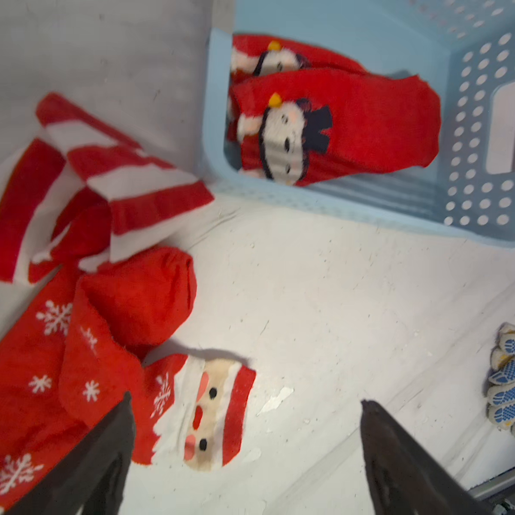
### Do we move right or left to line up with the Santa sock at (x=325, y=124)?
right

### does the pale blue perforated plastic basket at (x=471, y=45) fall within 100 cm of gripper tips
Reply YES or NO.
YES

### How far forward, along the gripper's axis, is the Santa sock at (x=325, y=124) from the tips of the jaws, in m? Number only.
0.197

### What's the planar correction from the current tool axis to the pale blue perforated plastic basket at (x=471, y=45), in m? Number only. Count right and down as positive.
0.226, -0.133

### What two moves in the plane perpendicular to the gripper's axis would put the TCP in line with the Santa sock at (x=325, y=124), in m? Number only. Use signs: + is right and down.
0.061, -0.070

